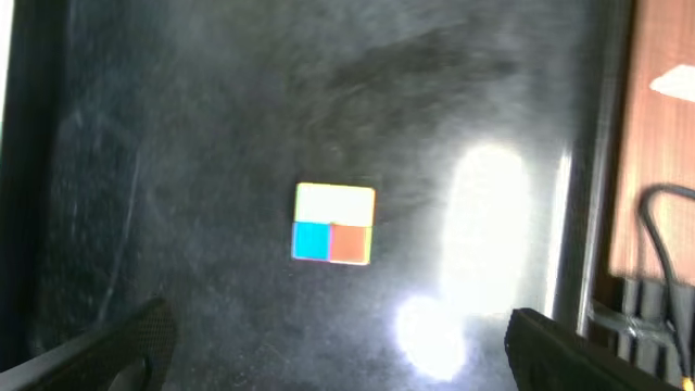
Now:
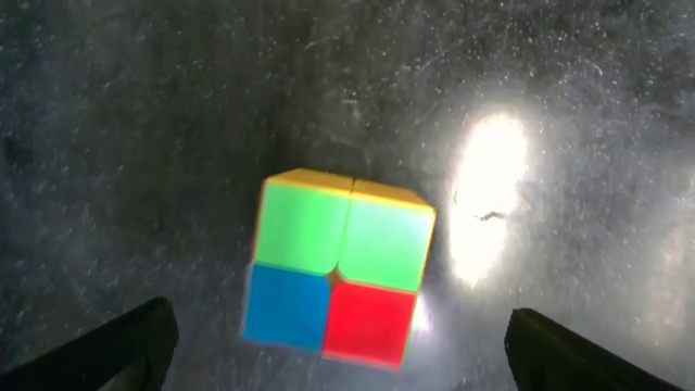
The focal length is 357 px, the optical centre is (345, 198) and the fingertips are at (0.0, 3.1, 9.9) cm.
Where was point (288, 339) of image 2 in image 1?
[314, 254]
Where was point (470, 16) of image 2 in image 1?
[390, 101]
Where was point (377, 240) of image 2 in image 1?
[350, 205]
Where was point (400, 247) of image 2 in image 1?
[360, 207]
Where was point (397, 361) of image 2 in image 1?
[363, 261]
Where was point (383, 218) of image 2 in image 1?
[351, 195]
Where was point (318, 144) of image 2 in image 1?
[321, 171]
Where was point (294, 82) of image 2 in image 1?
[305, 141]
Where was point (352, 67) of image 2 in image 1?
[334, 130]
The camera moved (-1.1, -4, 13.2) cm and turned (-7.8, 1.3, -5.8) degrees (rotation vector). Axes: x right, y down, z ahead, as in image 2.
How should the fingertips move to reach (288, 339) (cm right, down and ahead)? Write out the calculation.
Match in image 1: (314, 254)
Lens distortion: small
With the camera's turn undone = (314, 254) rotated by (7.8, -1.3, 5.8) degrees = (303, 201)
Parallax in y = 201 - 339 = -138 px
Pixels from centre = 201 - 198 = 3 px
Depth = (focal length * move down - pixels from centre * move ahead) / parallax = (357 * (-4) - 3 * 13.2) / (-138) = (-1428 - 39.6) / (-138) = -1467.6 / (-138) = 10.6 cm
Right of the camera = (x - centre x) * depth / focal length = (288 - 345) * 10.6 / 357 = -1.7 cm
Down from the camera = (y - centre y) * depth / focal length = (339 - 198) * 10.6 / 357 = 4.2 cm
Offset = (right, down, depth) - fingertips = (-1.7, 4.2, 10.6) - (0.0, 3.1, 9.9) = (-1.7, 1.1, 0.7) cm
If I closed now, would that point be between the fingertips? maybe
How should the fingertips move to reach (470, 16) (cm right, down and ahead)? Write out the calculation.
Match in image 1: (390, 101)
Lens distortion: small
With the camera's turn undone = (390, 101) rotated by (7.8, -1.3, 5.8) degrees = (396, 52)
Parallax in x = 396 - 470 = -74 px
Pixels from centre = 396 - 345 = 51 px
Depth = (focal length * move right - pixels from centre * move ahead) / parallax = (357 * (-1.1) - 51 * 13.2) / (-74) = (-392.7 - 673.2) / (-74) = -1065.9 / (-74) = 14.4 cm
Right of the camera = (x - centre x) * depth / focal length = (470 - 345) * 14.4 / 357 = 5.0 cm
Down from the camera = (y - centre y) * depth / focal length = (16 - 198) * 14.4 / 357 = -7.3 cm
Offset = (right, down, depth) - fingertips = (5.0, -7.3, 14.4) - (0.0, 3.1, 9.9) = (5.0, -10.4, 4.5) cm
If I closed now, would that point be between the fingertips? no
